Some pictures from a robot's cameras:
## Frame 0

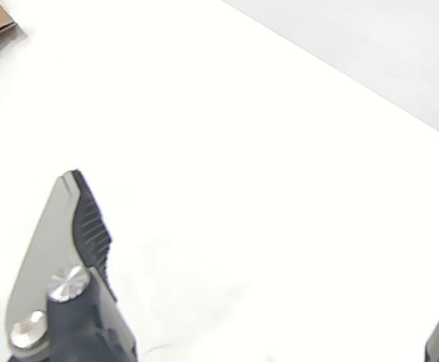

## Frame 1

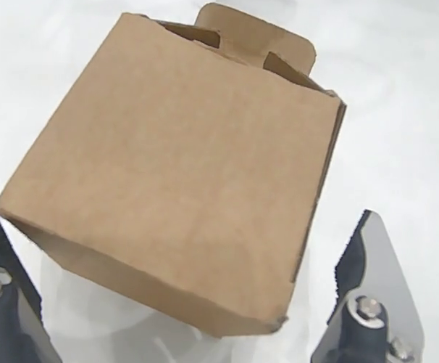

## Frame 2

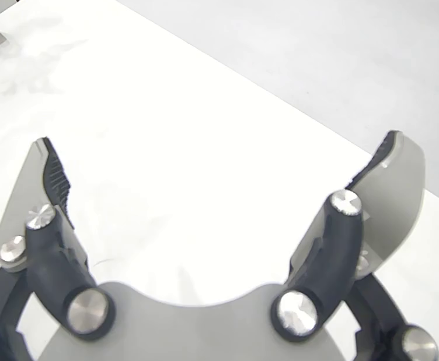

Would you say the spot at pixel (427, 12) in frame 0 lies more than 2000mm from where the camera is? no
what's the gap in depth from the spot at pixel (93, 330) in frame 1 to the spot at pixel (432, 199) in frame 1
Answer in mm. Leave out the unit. 67
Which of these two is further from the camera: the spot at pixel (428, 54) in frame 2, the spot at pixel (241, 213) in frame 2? spot at pixel (428, 54) in frame 2
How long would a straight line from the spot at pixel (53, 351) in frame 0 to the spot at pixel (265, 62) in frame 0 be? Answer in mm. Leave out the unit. 400
